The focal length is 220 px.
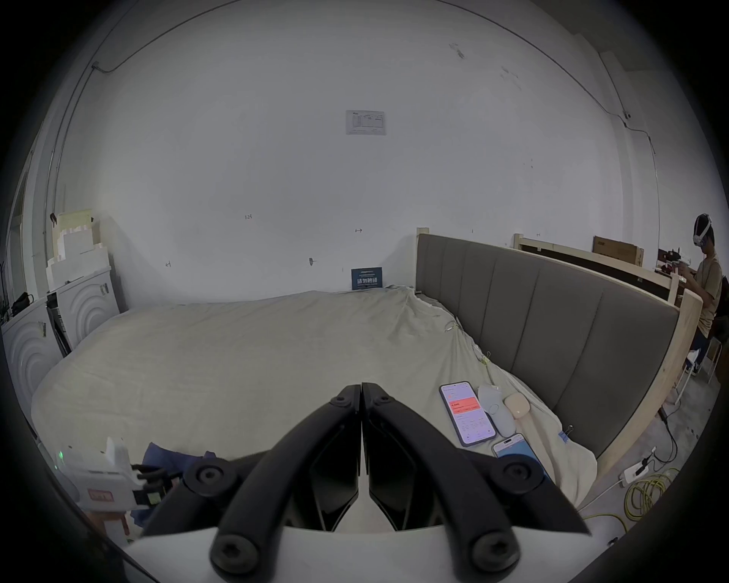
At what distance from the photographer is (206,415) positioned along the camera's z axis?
0.354 m

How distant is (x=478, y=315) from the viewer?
0.599m

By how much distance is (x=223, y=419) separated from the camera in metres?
0.357

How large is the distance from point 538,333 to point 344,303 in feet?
2.582

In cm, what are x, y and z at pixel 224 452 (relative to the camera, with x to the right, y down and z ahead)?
(-27.2, 31.1, 28.1)

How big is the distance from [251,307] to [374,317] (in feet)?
2.046

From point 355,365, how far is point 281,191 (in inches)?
38.08

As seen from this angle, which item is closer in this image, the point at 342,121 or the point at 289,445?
the point at 289,445

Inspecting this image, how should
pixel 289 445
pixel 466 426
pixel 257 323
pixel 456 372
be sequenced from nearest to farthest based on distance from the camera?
pixel 289 445 → pixel 466 426 → pixel 456 372 → pixel 257 323

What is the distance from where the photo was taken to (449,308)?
78.1cm

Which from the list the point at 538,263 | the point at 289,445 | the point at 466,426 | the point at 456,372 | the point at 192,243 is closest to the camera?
the point at 289,445

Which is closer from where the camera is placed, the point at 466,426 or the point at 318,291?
the point at 466,426

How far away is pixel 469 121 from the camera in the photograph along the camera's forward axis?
1.006m

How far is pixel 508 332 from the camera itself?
0.469 m

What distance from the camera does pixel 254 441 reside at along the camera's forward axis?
0.322 meters

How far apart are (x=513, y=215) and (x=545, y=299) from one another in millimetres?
1268

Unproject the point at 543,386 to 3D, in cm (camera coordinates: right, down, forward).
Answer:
(38.7, 20.3, 33.1)

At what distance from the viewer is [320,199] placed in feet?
3.524

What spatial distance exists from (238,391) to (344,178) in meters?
1.075

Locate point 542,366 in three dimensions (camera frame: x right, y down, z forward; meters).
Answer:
(0.383, 0.161, 0.346)

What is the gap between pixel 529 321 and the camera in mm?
397

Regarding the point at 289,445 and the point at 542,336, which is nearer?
the point at 289,445

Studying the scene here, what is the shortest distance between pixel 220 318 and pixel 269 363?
497 mm
